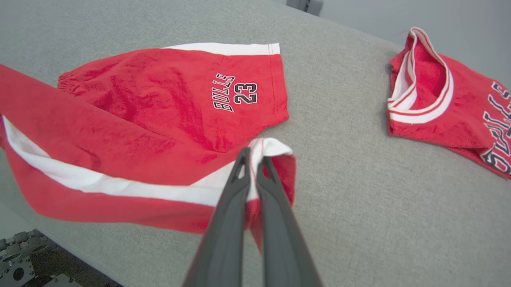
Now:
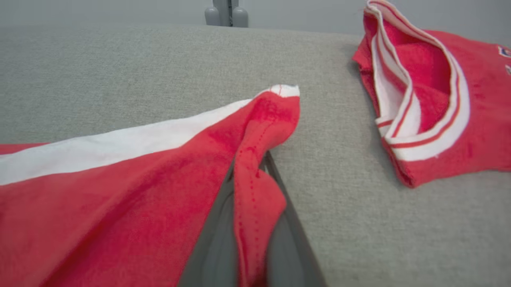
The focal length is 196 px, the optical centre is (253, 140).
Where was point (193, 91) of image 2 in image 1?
[287, 53]
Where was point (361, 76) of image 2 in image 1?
[391, 74]
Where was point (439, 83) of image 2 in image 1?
[435, 90]
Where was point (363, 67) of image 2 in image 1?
[394, 68]
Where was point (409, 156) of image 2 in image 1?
[397, 118]
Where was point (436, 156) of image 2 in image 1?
[411, 123]
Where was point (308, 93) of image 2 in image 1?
[354, 74]
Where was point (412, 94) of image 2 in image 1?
[414, 89]
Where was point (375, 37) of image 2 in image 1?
[408, 52]
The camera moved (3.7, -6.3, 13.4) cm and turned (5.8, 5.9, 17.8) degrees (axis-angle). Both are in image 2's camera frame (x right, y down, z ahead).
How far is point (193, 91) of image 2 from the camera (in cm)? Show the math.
In image 1: (287, 53)
Lens distortion: small
With the camera's turn undone = (287, 53) rotated by (-5.8, -5.9, -17.8) degrees = (242, 73)
Parallax in x = 242 − 193 = 49 px
Pixels from centre = 242 − 253 = -11 px
Depth = (focal length × move right − pixels from centre × move ahead) ÷ parallax = (196 × 3.7 − (-11) × 13.4) ÷ 49 = (725.2 − (-147.4)) ÷ 49 = 872.6 ÷ 49 = 17.8 cm
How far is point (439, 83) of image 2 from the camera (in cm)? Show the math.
In image 1: (435, 90)
Lens distortion: too large to triangulate
Estimated depth ≈ 15.9 cm
